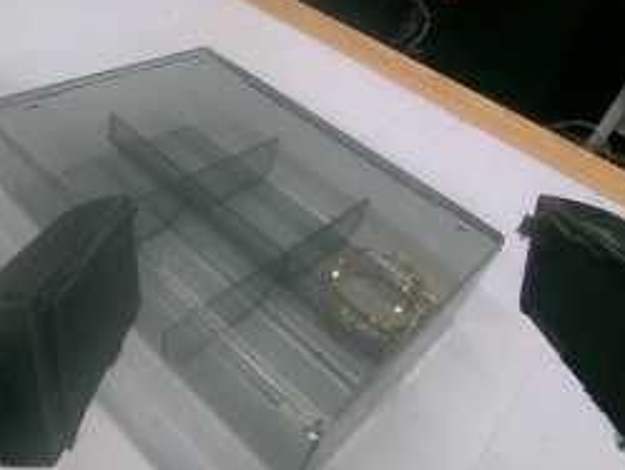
Operator: Would you say the spot at pixel (530, 169) sits under 0.3m away from the camera? Reply YES or NO.
Robot: NO
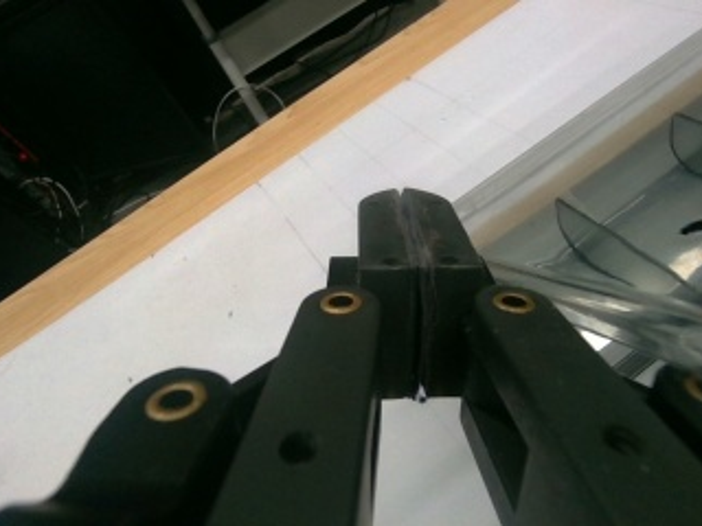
Operator: Would you say the spot at pixel (586, 384) sits under 0.03m away from the camera? Reply YES or NO.
Robot: NO
